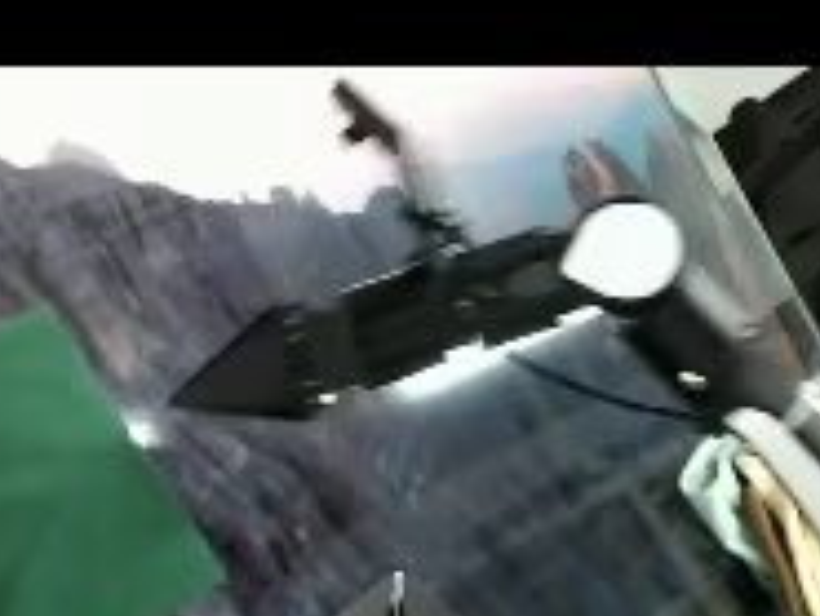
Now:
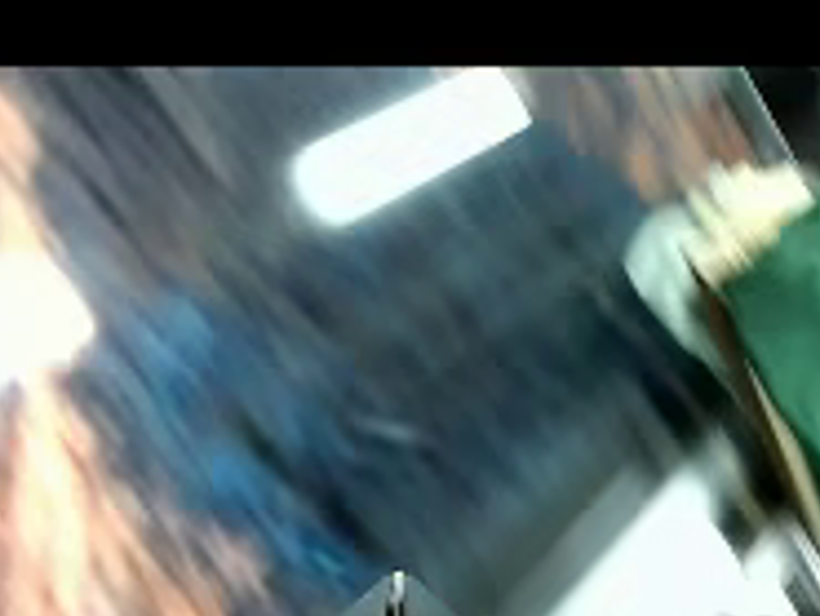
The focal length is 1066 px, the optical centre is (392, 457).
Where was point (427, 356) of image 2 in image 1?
[484, 544]
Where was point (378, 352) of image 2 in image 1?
[440, 537]
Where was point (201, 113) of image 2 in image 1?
hidden
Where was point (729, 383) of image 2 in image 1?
[773, 591]
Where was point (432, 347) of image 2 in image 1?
[488, 537]
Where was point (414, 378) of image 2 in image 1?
[470, 563]
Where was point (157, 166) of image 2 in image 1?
hidden
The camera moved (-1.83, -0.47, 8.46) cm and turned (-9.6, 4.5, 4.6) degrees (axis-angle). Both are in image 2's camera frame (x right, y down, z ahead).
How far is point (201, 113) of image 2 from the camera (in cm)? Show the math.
Same point in image 1: hidden, so can't triangulate
Depth ≈ 64.0 cm
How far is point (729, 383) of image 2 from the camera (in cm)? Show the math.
Same point in image 1: (773, 591)
Lens distortion: small
Without the rotation = (773, 591) rotated by (9.6, -4.5, -4.6) degrees = (682, 384)
Disparity in x = 682 − 729 = -47 px
Pixels from centre = 682 − 392 = 290 px
Depth = (focal length × move right − pixels from centre × move ahead) ÷ disparity = (1066 × (-1.83) − 290 × 8.46) ÷ (-47) = (-1950.78 − 2453.4) ÷ (-47) = -4404.18 ÷ (-47) = 93.7 cm
